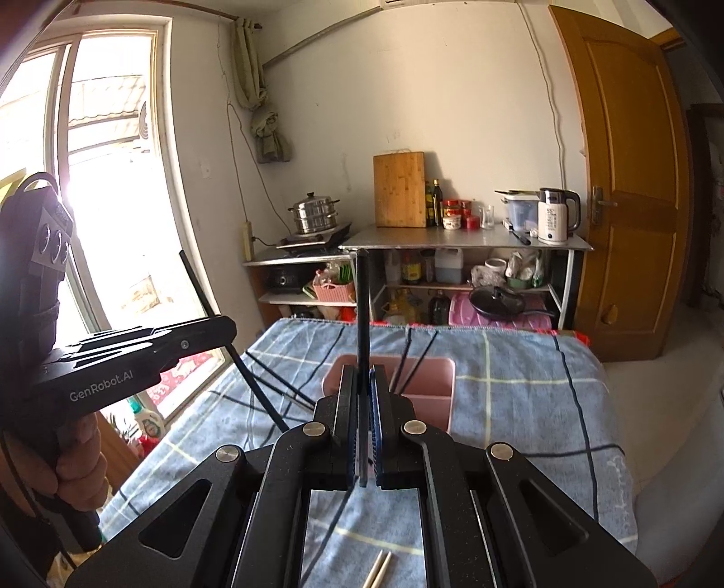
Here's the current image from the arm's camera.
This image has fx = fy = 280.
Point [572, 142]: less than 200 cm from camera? yes
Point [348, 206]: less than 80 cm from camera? no
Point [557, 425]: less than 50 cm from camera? yes
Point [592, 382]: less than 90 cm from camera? yes
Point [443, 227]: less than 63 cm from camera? no
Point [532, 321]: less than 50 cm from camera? no
